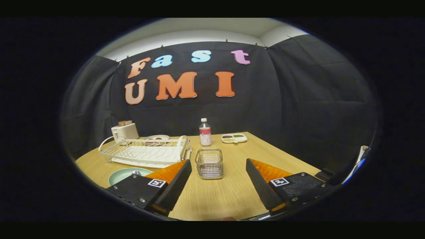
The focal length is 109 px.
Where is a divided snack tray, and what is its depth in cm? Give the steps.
Location: (234, 137)
Edges: (221, 138), (246, 137)
Size in pixels = sqrt((246 - 221)**2 + (138 - 137)**2) = 25 px
Actual size ~ 16.4 cm
Distance from the camera = focal length * actual size / size in pixels = 109 * 16.4 / 25 = 71.5 cm
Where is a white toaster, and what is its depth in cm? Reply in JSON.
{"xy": [124, 131], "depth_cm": 55.2}
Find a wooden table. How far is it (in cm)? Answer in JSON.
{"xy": [229, 195], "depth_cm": 22.7}
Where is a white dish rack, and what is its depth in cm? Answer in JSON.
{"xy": [146, 151], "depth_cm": 48.4}
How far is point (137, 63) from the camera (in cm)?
74.2
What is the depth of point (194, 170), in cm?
36.2
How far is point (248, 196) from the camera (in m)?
0.216
